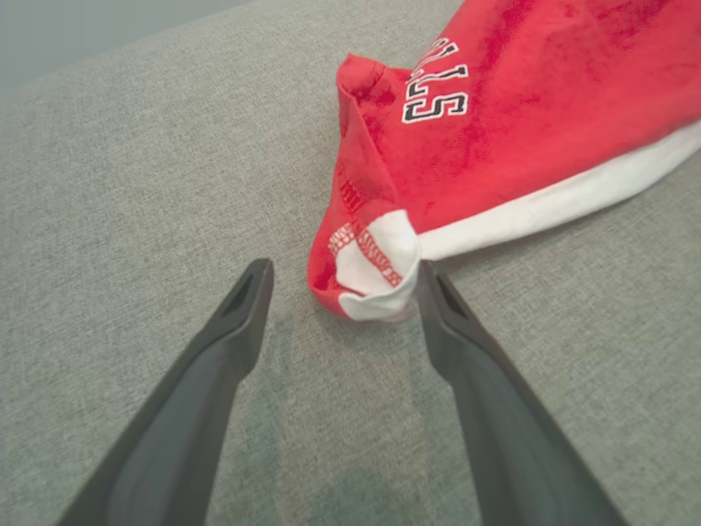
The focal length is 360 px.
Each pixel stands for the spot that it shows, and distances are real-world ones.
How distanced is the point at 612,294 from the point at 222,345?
132mm

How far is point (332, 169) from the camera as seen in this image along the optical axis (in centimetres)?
15.4

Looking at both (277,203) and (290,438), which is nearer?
(290,438)

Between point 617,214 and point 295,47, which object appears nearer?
point 617,214

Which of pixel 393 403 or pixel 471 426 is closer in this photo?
pixel 471 426

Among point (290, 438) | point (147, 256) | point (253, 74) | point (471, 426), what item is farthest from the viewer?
point (253, 74)

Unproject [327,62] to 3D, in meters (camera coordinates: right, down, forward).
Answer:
(-0.012, -0.109, 0.190)

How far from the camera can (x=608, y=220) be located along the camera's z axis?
0.469 feet

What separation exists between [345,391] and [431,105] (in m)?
0.113

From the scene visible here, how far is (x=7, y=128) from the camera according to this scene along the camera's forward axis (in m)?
0.176

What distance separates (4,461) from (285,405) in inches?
3.57

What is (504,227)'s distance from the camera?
128 mm

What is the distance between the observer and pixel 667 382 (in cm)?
11.8

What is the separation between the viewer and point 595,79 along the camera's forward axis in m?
0.157

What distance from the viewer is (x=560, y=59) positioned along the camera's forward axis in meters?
0.155

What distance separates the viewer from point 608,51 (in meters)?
0.162

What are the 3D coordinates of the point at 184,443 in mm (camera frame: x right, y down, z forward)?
(-29, 31, 61)

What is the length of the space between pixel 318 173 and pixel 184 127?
7.5 centimetres

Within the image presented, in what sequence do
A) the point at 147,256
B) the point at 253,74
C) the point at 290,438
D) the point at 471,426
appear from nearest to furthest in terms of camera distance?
the point at 471,426 → the point at 290,438 → the point at 147,256 → the point at 253,74

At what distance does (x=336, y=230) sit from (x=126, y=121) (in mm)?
138

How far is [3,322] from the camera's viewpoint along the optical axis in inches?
4.85

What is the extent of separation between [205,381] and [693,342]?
0.509 feet

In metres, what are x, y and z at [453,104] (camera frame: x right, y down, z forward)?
(0.041, -0.064, 0.143)
